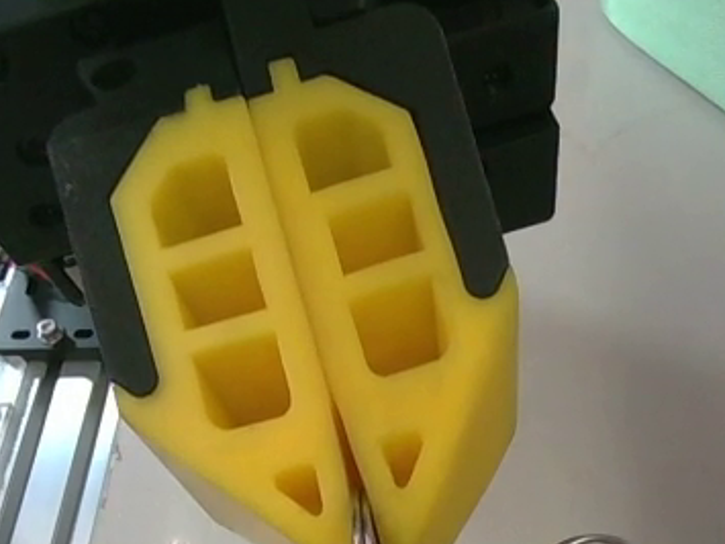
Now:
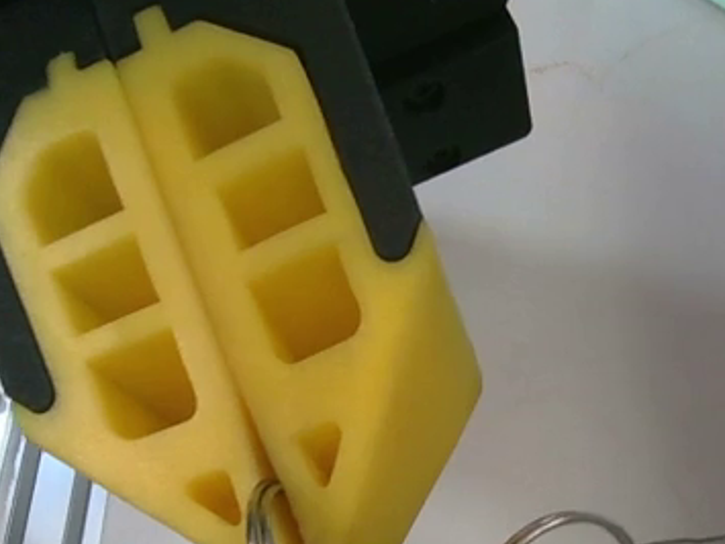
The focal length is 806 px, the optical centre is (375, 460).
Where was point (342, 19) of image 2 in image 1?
moved
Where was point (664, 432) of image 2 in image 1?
[637, 489]
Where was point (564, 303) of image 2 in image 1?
[549, 360]
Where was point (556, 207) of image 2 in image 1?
[546, 269]
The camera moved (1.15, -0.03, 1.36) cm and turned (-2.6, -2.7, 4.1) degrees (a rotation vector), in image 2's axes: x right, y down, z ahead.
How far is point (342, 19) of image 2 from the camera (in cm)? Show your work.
Same point in image 1: it moved, so can't triangulate
Depth ≈ 8.5 cm
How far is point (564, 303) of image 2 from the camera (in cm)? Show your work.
Same point in image 1: (549, 360)
Lens distortion: small
Corrected for the turn = (549, 360) rotated by (2.6, 2.7, -4.1) degrees = (581, 307)
Shift in x = 581 − 564 = 17 px
Pixels from centre = 581 − 375 = 206 px
Depth = (focal length × move right − pixels from centre × move ahead) ÷ shift = (806 × 1.15 − 206 × 1.36) ÷ 17 = (926.9 − 280.16) ÷ 17 = 646.74 ÷ 17 = 38.0 cm
